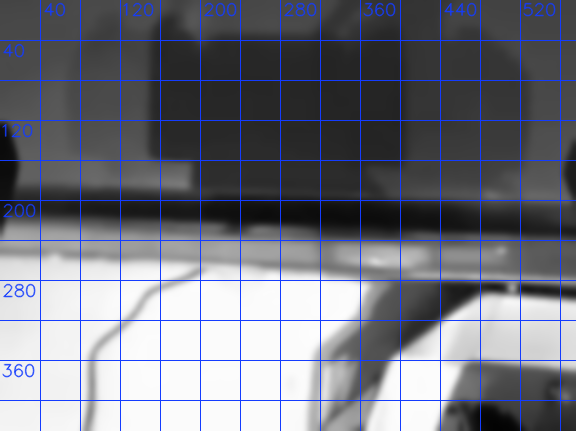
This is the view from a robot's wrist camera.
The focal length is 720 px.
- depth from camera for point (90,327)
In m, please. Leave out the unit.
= 1.169
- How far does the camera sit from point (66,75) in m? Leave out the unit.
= 0.211
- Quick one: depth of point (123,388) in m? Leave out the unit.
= 1.197
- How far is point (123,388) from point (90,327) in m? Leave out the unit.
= 0.119
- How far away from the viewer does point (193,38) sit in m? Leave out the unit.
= 0.209
